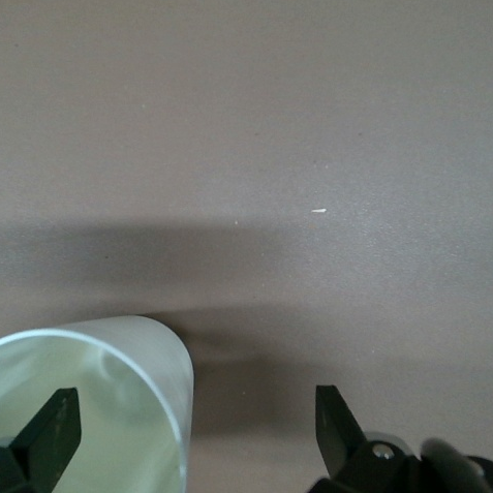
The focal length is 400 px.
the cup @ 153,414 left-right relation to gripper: Left.
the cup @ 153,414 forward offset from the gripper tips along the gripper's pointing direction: 0.026 meters.
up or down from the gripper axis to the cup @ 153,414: Down.
